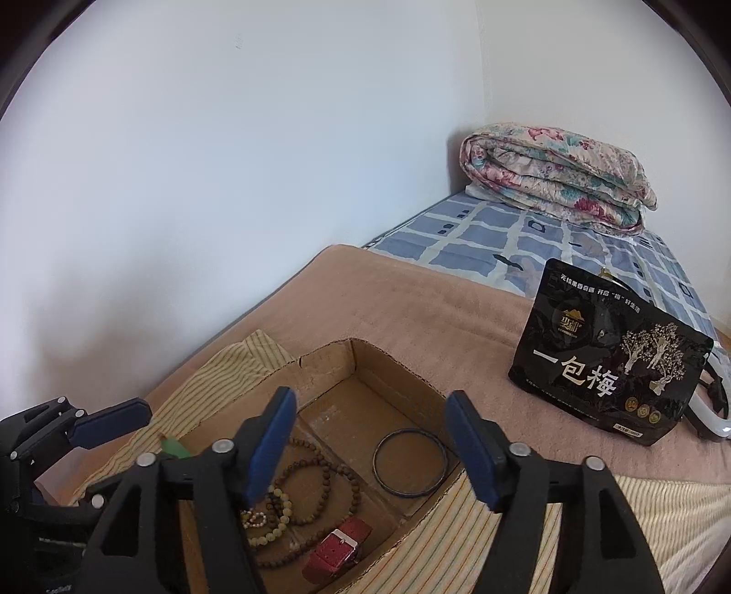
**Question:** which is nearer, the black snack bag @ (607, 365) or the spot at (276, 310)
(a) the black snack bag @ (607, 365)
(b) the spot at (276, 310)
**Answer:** (a)

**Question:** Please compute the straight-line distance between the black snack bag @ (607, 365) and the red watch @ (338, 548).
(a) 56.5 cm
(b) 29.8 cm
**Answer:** (b)

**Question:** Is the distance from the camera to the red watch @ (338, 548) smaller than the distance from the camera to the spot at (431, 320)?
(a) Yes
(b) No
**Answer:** (a)

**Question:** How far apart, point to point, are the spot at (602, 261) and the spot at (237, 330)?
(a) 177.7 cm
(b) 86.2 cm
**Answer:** (b)

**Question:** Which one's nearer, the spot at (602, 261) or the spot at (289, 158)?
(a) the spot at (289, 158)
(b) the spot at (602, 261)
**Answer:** (a)

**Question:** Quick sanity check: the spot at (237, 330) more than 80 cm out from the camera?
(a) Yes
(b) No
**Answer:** (b)

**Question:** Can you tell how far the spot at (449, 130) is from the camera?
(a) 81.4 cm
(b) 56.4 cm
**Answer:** (a)

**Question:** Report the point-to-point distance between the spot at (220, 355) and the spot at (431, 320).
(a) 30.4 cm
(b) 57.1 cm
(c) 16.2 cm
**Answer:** (a)

